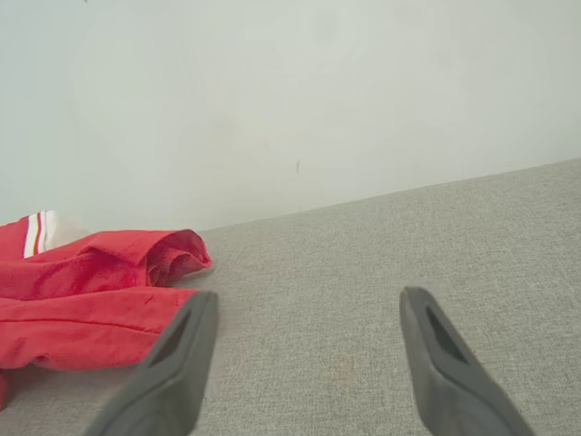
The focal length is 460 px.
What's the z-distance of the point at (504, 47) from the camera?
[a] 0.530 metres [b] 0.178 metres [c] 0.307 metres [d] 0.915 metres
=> a
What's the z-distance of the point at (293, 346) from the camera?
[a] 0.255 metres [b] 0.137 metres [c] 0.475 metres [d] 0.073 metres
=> a
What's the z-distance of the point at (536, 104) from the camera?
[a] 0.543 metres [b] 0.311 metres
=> a
